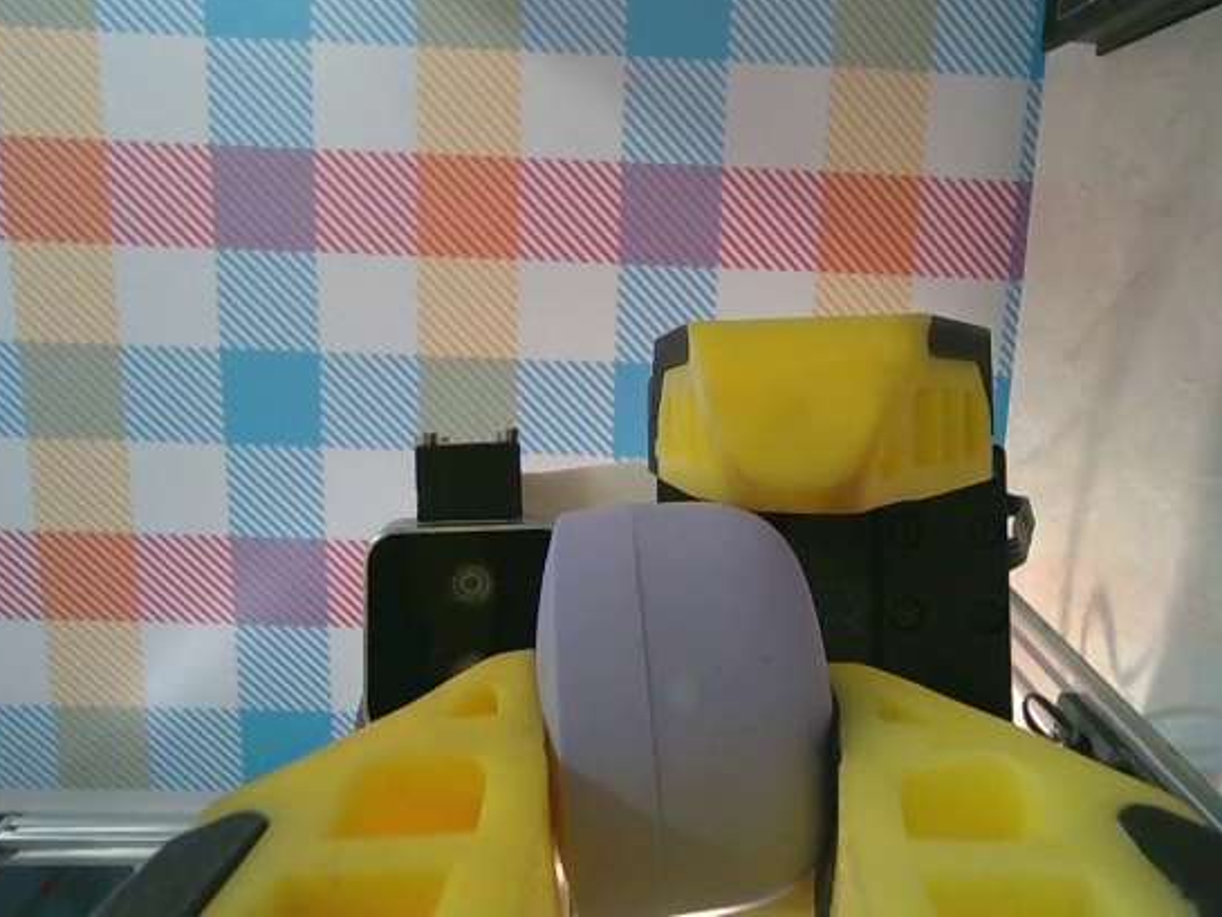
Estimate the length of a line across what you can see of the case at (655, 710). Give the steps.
True size ≈ 2.6 cm
Edges: (546, 724), (831, 688)
Size in pixels = √((831 - 546)² + (724 - 688)²) = 287 px
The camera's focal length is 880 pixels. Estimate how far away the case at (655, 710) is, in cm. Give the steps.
Distance from the camera = focal length × true size / size in pixels = 880 × 2.6 / 287 = 8.0 cm
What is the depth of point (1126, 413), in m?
0.57
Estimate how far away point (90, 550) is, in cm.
80.7
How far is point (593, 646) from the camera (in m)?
0.08
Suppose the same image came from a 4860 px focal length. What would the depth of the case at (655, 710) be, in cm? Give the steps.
Distance from the camera = focal length × true size / size in pixels = 4860 × 2.6 / 287 = 44.0 cm
